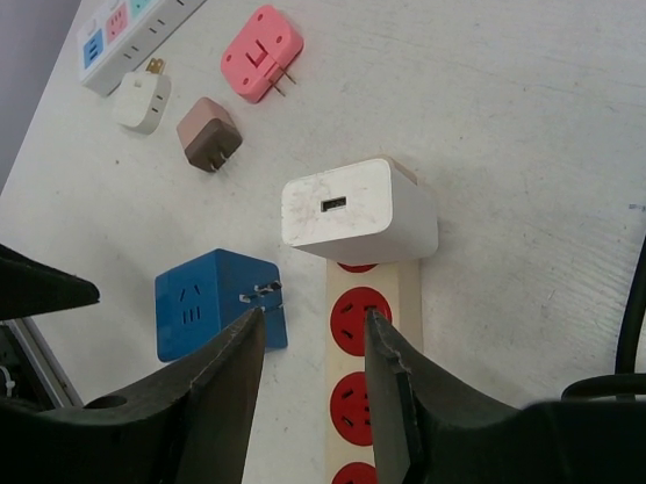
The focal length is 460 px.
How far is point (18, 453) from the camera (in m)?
0.04
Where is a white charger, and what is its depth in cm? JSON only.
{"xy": [359, 214], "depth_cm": 18.4}
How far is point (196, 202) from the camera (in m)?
0.38
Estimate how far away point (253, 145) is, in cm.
35.6
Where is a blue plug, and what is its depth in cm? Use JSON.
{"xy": [205, 293], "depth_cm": 27.0}
